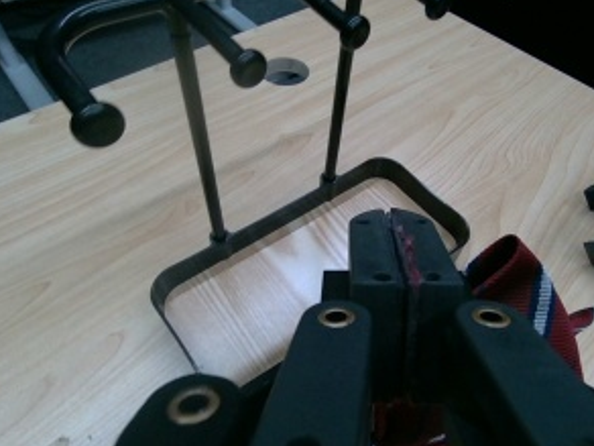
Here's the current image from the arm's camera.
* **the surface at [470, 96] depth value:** 43.4 centimeters
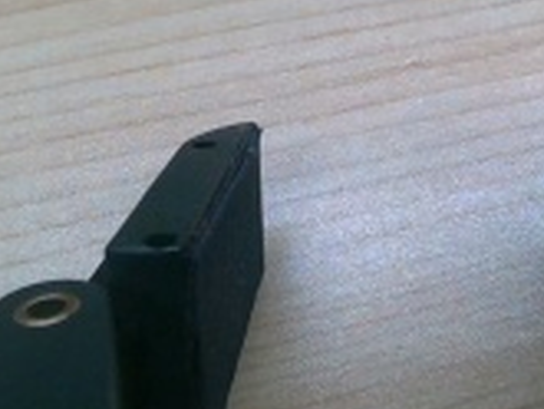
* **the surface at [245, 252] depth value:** 8.7 centimeters
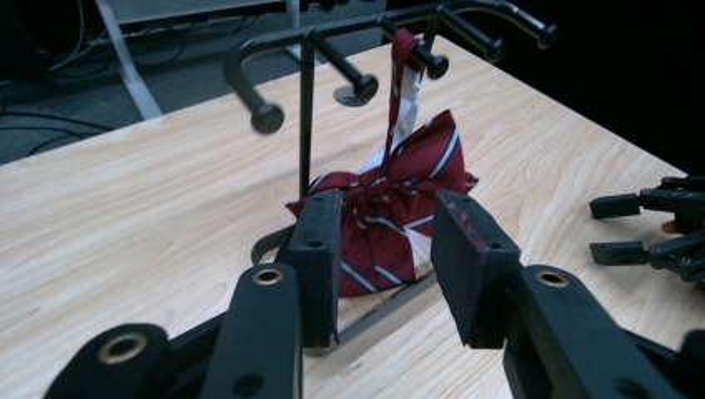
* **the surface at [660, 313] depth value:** 30.8 centimeters
